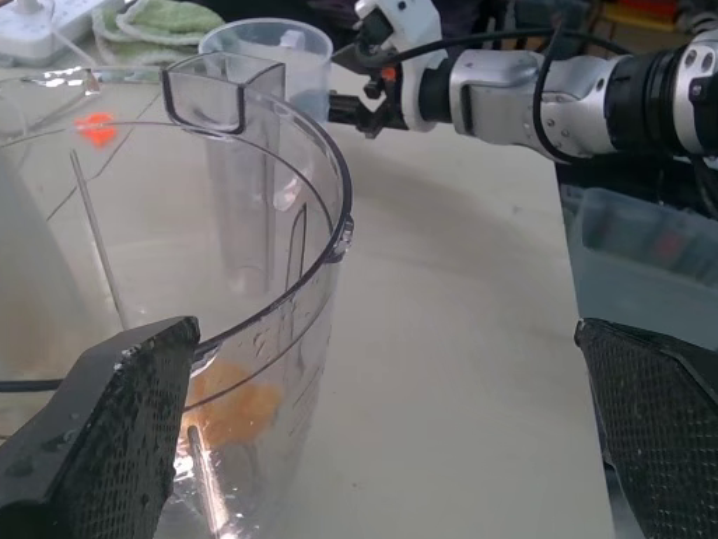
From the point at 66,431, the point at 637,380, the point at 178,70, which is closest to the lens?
the point at 66,431

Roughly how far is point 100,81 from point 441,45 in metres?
0.28

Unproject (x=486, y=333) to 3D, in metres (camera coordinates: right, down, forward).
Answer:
(0.083, 0.043, 0.368)

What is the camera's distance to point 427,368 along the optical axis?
33.9 centimetres

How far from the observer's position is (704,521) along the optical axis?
68 mm

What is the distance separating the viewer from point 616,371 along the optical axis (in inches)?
3.56

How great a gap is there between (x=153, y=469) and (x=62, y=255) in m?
0.17

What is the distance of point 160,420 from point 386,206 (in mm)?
388

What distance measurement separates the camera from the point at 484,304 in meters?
0.39

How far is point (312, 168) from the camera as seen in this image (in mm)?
176

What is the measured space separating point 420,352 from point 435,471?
0.08 meters

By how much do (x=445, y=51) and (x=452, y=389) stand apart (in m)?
0.25

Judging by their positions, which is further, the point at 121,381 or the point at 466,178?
the point at 466,178

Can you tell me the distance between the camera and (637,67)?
13.19 inches

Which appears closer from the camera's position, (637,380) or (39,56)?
(637,380)

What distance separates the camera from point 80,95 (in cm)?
19.1

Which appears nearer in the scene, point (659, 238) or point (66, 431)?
point (66, 431)

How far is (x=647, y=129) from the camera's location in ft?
1.09

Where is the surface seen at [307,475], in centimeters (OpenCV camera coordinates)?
(-2.7, 10.6, 27.8)

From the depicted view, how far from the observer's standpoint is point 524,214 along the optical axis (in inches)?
18.87

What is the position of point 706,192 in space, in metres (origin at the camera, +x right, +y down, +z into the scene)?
(0.197, -0.044, 0.324)

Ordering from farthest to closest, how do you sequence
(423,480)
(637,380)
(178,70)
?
(423,480) > (178,70) > (637,380)

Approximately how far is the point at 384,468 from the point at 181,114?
0.20 meters
